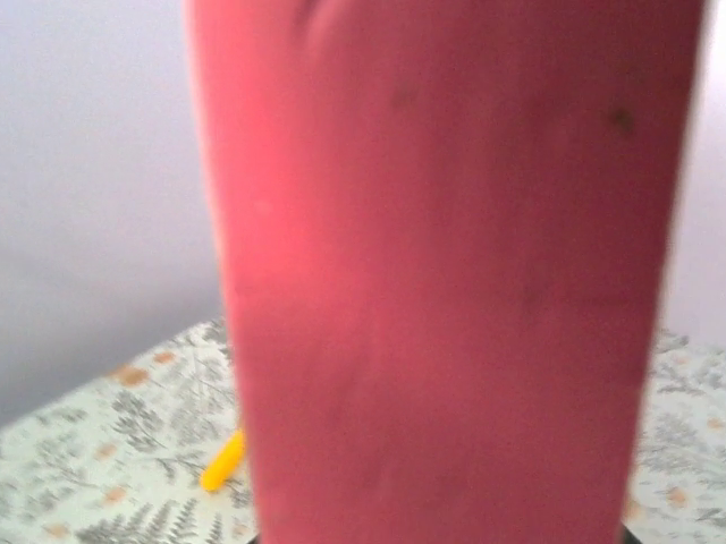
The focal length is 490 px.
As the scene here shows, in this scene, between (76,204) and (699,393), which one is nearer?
(699,393)

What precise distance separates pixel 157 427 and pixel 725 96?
0.618 metres

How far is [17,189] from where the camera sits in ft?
1.705

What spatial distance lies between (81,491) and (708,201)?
0.642m

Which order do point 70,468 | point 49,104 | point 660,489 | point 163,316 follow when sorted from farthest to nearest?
point 163,316 > point 49,104 > point 70,468 > point 660,489

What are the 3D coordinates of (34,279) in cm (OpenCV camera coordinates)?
(-35.0, 0.8, 55.3)

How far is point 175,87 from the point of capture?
23.56 inches

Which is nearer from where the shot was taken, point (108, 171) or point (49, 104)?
point (49, 104)

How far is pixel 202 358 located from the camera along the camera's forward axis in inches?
23.20

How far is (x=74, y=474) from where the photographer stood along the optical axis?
461 mm

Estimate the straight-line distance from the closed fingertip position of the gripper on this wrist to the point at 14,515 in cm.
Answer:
48.4

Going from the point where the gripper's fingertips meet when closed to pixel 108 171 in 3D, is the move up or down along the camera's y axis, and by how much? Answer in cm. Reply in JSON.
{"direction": "up", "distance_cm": 14.7}

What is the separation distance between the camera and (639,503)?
1.187 ft

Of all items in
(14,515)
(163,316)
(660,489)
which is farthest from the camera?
(163,316)

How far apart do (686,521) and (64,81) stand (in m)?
0.690

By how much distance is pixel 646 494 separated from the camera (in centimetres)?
36.7

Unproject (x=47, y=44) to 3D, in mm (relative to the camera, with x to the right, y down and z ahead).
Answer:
(-305, -221, 502)

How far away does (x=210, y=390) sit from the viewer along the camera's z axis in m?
0.540

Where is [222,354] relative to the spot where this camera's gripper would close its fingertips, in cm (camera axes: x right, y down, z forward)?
(-17.5, 6.3, 49.9)

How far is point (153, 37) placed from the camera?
56.6 centimetres

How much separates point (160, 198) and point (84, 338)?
188 millimetres

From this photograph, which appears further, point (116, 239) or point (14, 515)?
point (116, 239)

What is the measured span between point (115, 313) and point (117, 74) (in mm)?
277

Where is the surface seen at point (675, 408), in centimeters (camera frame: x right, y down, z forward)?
(29.9, 13.1, 43.6)

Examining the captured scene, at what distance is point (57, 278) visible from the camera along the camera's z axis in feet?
1.864

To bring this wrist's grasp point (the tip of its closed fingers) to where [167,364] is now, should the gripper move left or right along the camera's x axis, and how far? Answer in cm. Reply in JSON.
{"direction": "left", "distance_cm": 23.7}

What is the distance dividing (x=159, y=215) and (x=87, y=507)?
1.100ft
